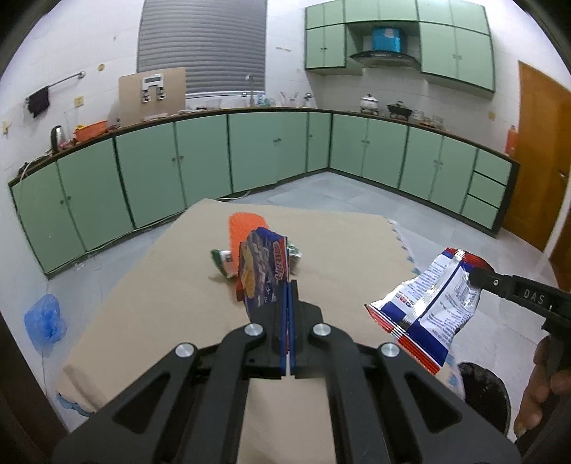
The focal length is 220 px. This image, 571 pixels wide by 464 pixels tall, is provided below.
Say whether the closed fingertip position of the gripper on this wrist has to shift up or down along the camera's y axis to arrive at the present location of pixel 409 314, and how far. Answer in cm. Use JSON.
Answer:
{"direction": "down", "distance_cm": 3.4}

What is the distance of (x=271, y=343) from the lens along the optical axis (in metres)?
0.076

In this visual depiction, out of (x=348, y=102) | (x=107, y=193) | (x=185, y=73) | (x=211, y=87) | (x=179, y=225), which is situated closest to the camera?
(x=179, y=225)

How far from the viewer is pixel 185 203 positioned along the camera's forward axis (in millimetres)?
1570

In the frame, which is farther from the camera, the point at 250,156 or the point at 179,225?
the point at 250,156

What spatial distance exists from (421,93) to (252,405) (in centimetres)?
293.5

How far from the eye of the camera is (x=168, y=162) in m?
1.343

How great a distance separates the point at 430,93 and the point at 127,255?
3.295 meters

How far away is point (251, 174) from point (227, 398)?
1.968 metres

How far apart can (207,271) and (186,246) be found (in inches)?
4.18

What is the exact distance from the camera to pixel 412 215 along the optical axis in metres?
1.749

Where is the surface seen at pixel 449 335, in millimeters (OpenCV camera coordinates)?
(134, 84, 130)

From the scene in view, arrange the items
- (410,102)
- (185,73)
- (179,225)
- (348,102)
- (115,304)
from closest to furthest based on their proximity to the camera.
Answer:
(115,304) → (179,225) → (185,73) → (410,102) → (348,102)

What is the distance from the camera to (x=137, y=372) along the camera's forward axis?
0.196 meters

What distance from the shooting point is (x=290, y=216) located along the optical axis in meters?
0.558

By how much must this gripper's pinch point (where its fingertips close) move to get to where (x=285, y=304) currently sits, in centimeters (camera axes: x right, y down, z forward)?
(-0.1, -0.1, -2.9)

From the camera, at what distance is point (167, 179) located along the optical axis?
1.391 m

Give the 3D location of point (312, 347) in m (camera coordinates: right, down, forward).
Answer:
(0.009, 0.043, 0.075)

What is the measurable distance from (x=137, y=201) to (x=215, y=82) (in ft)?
4.585

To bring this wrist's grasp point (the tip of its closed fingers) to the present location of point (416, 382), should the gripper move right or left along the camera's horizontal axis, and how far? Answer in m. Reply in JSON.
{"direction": "right", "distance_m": 0.043}

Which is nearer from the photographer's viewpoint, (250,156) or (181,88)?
(181,88)

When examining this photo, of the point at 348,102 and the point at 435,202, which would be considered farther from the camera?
the point at 348,102

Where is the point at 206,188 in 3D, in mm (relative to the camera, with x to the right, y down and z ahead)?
(-655, -364, 1657)

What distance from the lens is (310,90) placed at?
8.497 ft

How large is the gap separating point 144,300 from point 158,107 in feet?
5.292

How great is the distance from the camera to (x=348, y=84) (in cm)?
242.3

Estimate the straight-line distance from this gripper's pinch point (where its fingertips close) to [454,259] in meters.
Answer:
0.189
